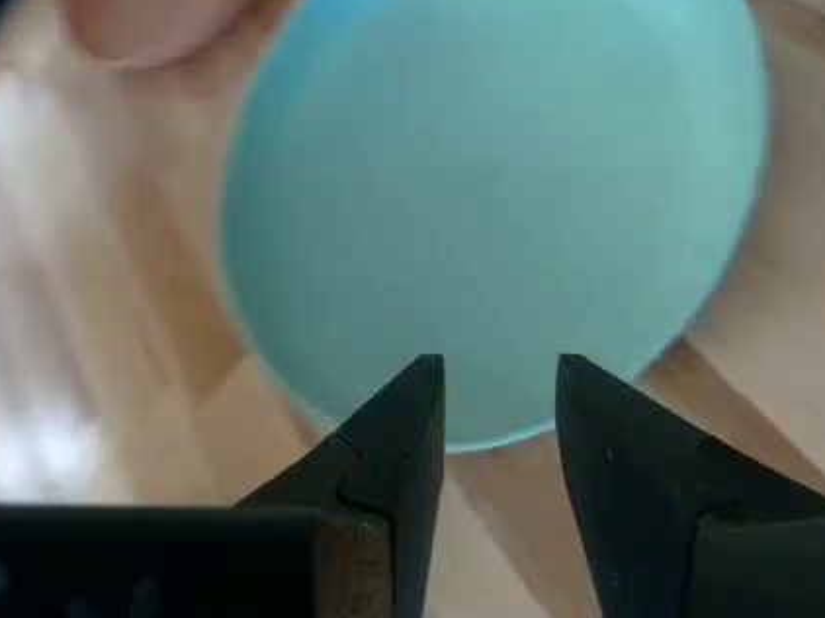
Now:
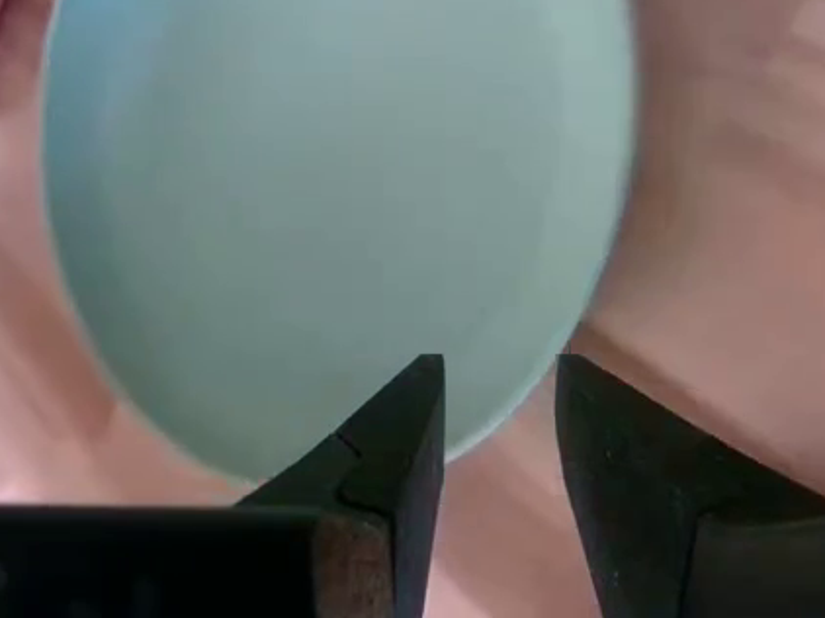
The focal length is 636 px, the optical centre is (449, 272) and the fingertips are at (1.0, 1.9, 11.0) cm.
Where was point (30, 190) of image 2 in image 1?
[211, 161]
